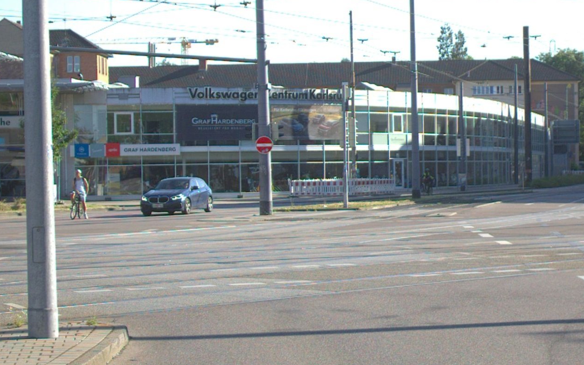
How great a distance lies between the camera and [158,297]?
63.9 ft

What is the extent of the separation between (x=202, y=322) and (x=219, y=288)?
4649 mm

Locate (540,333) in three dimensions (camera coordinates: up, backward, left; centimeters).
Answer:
(-148, -1562, -246)

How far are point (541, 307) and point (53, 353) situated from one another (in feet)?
23.6

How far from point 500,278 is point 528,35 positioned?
27372mm

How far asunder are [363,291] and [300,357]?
6.79m

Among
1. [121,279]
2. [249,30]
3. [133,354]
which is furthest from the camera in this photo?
[249,30]

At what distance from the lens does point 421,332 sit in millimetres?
15664

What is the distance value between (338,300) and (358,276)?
406 centimetres

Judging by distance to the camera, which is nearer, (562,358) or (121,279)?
(562,358)

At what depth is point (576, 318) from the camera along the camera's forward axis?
17.1 meters

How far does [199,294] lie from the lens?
20175 mm

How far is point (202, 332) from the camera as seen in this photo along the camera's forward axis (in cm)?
1540

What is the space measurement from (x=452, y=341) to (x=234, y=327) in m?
2.32

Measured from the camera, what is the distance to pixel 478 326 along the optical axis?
16.3 metres

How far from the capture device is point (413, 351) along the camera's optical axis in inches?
551

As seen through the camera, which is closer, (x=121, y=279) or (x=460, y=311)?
(x=460, y=311)

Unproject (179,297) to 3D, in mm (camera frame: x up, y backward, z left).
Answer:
(-1396, -19409, 1378)

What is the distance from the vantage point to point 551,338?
15.3 m

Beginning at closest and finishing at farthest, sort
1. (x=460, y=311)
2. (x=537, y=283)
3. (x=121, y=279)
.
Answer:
(x=460, y=311)
(x=537, y=283)
(x=121, y=279)

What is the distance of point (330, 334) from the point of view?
15.5m

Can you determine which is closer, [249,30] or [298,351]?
[298,351]

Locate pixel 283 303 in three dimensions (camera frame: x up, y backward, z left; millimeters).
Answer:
(-1405, -18648, 97)
